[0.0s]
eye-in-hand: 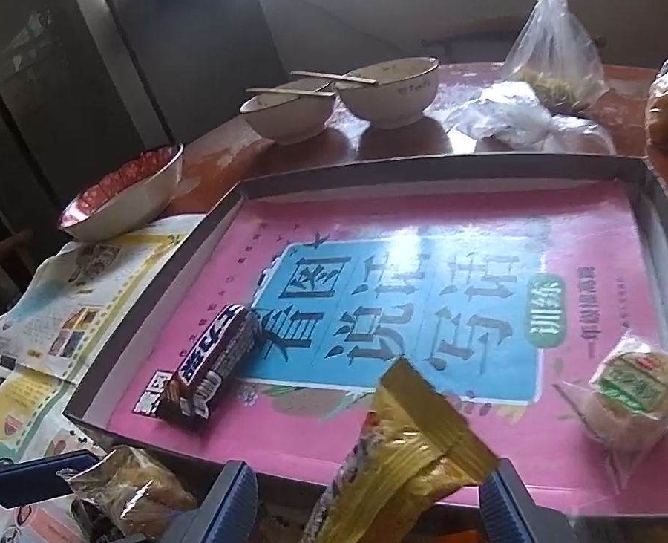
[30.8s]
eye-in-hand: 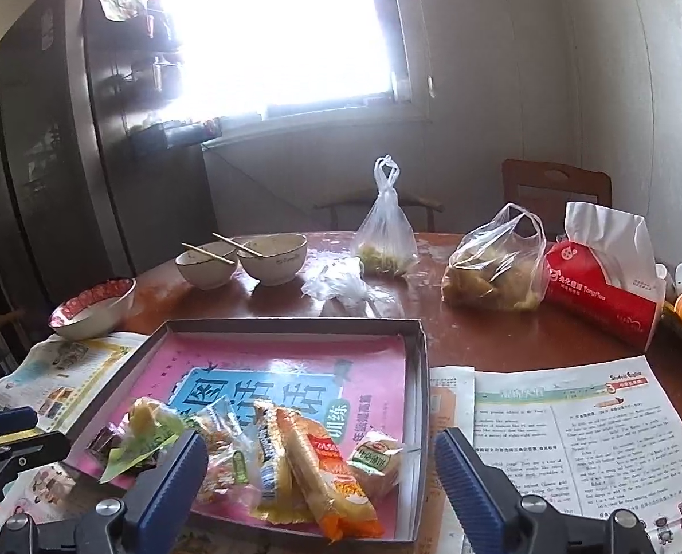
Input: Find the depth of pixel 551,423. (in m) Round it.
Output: approximately 0.25 m
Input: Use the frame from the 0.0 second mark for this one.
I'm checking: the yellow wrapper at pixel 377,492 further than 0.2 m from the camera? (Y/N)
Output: N
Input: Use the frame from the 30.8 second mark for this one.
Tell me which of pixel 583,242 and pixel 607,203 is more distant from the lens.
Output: pixel 607,203
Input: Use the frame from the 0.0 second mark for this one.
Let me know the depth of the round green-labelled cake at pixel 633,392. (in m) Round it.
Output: approximately 0.13 m
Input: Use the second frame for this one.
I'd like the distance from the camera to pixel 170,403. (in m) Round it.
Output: approximately 0.30 m
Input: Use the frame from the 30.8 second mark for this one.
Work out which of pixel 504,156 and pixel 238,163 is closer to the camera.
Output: pixel 504,156
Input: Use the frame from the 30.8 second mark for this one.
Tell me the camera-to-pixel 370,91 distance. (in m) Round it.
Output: approximately 1.26 m
